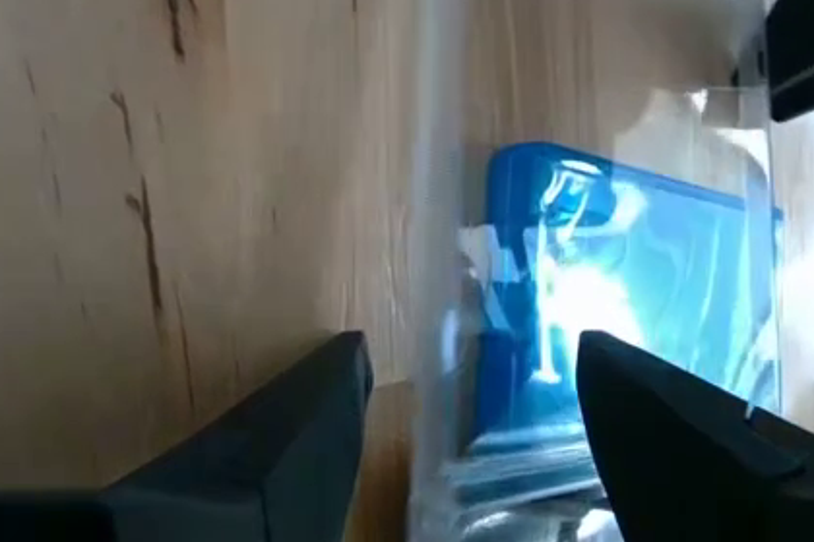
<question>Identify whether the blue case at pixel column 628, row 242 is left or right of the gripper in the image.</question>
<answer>right</answer>
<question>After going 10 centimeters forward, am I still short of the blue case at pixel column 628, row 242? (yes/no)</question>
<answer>no</answer>
